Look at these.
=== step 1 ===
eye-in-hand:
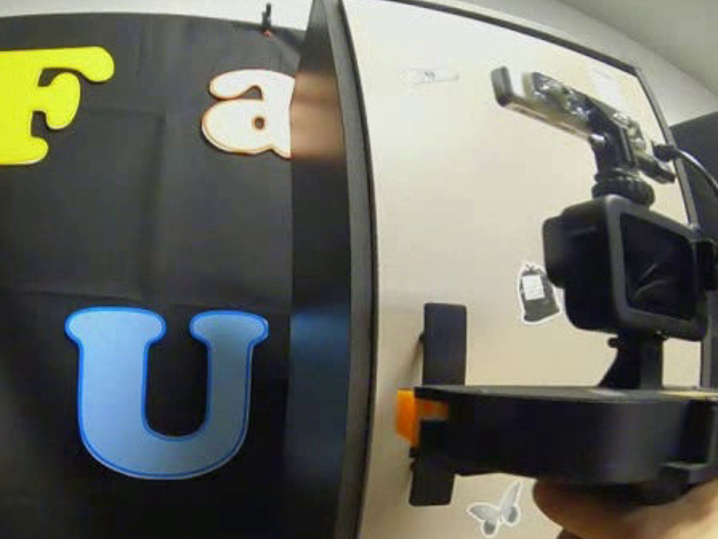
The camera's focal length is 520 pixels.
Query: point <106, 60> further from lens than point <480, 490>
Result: yes
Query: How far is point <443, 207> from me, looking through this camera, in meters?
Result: about 0.409 m
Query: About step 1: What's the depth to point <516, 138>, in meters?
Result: about 0.447 m
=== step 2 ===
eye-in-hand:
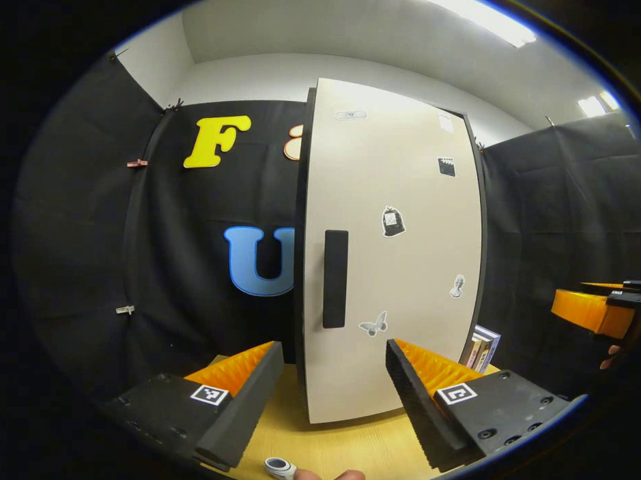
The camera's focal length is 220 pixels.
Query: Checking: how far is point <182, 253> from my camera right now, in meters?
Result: about 0.841 m
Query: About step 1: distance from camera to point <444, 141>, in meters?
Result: about 0.427 m
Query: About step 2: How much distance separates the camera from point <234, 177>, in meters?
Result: about 0.913 m
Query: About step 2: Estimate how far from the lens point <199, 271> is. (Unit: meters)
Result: about 0.860 m
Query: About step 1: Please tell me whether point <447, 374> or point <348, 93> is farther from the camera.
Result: point <348, 93>
